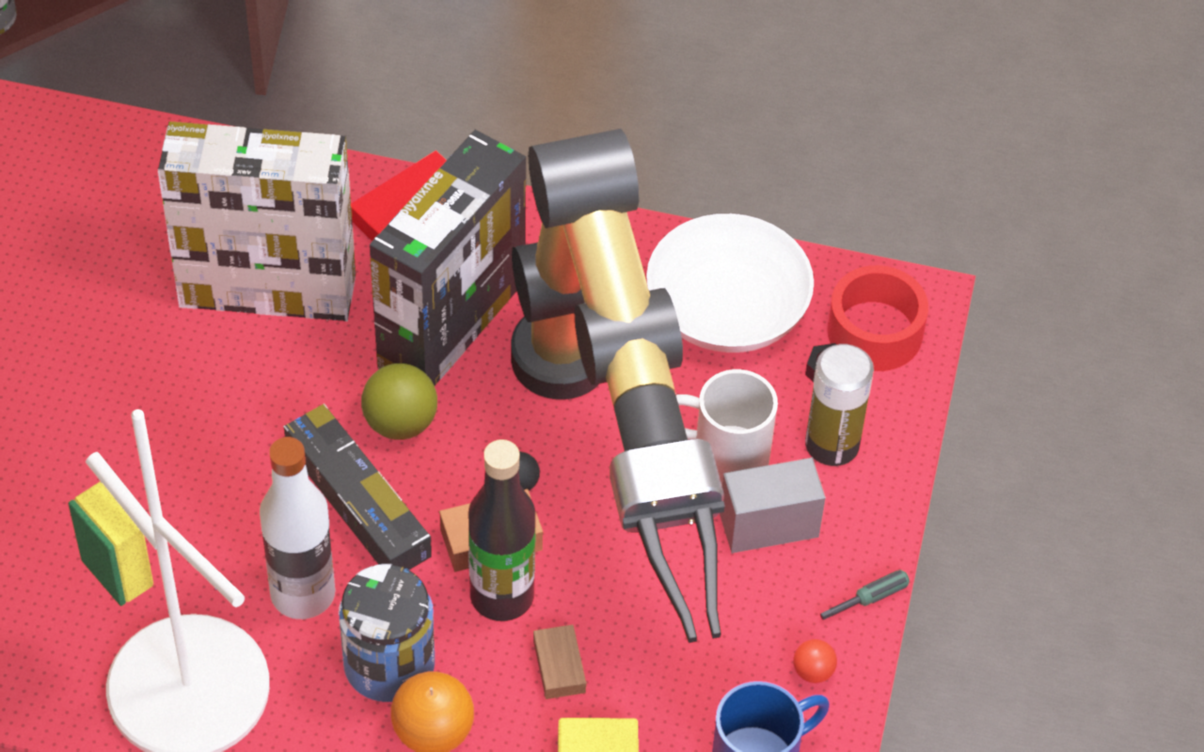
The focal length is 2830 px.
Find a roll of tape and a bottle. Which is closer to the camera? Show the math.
Roll of tape: pixel (886, 292), depth ~ 281.5 cm
Bottle: pixel (296, 536), depth ~ 248.6 cm
Compare the depths: 248.6 < 281.5
Answer: bottle
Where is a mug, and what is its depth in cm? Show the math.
Pixel: (735, 419)
Endpoints: (713, 377), (755, 467)
Span in the image = sqrt((755 - 713)**2 + (467 - 377)**2) = 99 px
True span ~ 9.4 cm
Distance = focal length * true span / span in the image = 2830 * 9.4 / 99 = 268.7 cm
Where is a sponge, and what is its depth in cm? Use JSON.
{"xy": [110, 544], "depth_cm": 236.6}
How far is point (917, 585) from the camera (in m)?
3.360
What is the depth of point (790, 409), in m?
2.752
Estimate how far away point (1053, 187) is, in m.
3.723
